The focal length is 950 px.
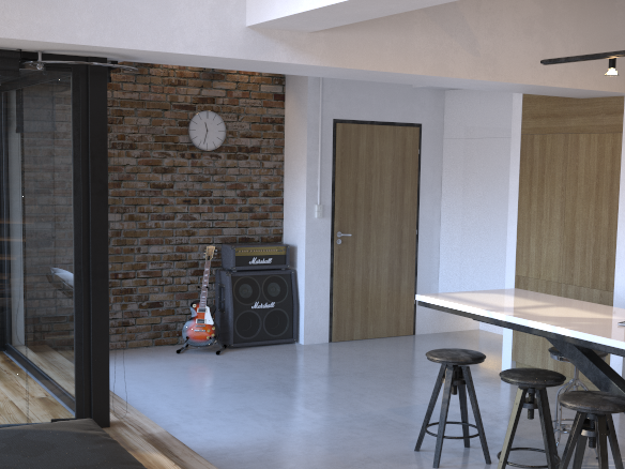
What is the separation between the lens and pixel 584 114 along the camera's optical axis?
7.05 m

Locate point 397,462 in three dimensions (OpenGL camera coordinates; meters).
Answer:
(0.49, -1.32, -5.45)

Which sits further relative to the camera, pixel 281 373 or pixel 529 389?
pixel 281 373

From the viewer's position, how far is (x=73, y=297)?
536cm

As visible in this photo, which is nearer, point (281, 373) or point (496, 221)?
point (281, 373)

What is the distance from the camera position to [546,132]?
7.43 metres

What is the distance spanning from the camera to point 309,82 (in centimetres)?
881

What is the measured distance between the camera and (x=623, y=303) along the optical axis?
6.72m

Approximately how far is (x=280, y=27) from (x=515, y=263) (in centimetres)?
353

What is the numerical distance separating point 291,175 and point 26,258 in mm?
4126

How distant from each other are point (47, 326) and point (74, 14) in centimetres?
172

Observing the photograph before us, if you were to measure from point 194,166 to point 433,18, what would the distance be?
3719mm

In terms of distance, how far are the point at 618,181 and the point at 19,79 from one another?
4085 mm

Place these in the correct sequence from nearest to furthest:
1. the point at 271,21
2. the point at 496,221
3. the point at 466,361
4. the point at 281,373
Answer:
the point at 271,21 < the point at 466,361 < the point at 281,373 < the point at 496,221

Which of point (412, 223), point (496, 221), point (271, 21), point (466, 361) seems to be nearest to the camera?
point (271, 21)

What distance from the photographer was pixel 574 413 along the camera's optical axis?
6.55 meters

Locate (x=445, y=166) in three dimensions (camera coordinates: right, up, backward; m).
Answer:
(1.35, 0.69, -9.54)

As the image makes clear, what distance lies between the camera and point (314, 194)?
8.92 meters

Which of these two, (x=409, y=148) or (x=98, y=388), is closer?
(x=98, y=388)

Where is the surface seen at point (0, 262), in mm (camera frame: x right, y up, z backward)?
(-1680, -157, -5280)

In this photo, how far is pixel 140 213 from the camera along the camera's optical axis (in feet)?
28.3

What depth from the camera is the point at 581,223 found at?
279 inches

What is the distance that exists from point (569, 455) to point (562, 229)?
3123mm
